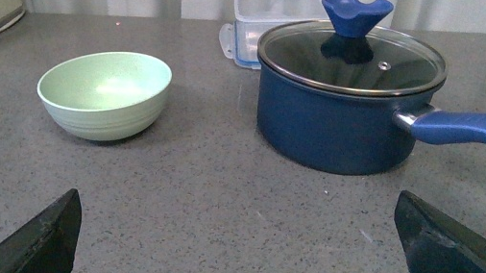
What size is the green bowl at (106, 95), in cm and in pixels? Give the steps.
True size ≈ 12.1 cm
Edge pixels: (39, 96), (166, 96)
Size in the image = 166 − 39 = 127 px
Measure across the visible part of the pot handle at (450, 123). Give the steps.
True size ≈ 2.2 cm
Edge pixels: (449, 142), (451, 112)
Size in the image = √((451 − 449)² + (142 − 112)²) = 30 px
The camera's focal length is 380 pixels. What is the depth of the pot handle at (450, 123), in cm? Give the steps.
Depth = focal length × true size / size in the image = 380 × 2.2 / 30 = 27.9 cm
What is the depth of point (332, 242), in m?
0.280
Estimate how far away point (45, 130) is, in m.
0.411
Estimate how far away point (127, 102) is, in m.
0.441
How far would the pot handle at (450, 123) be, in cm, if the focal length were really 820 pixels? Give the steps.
Depth = focal length × true size / size in the image = 820 × 2.2 / 30 = 60.1 cm
